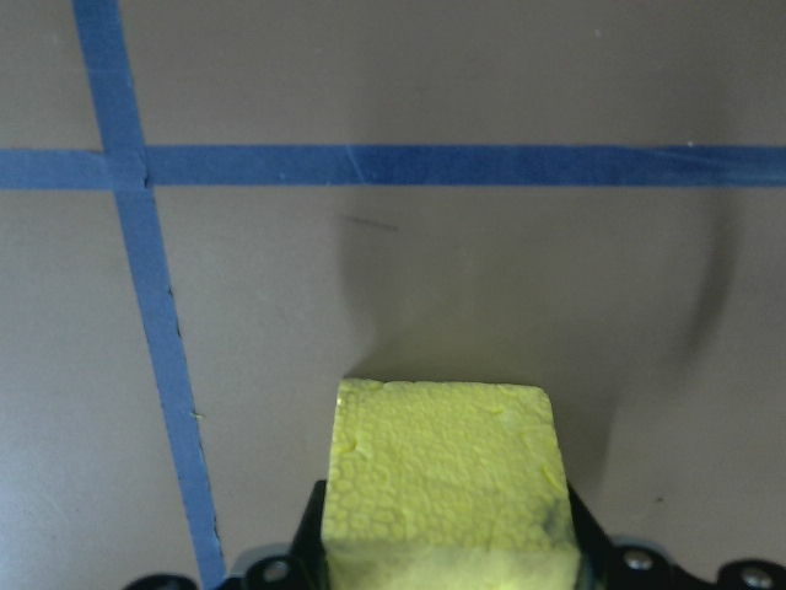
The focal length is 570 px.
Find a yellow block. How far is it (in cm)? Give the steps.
Pixel: (443, 475)
Edges: (327, 484), (568, 484)
Apparent size = 568 - 327 = 241 px
True size ≈ 5.5 cm
Distance from the camera = focal length × true size / apparent size = 570 × 5.5 / 241 = 13.0 cm
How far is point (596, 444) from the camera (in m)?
0.18
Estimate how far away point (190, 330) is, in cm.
16.0
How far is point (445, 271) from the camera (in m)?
0.15
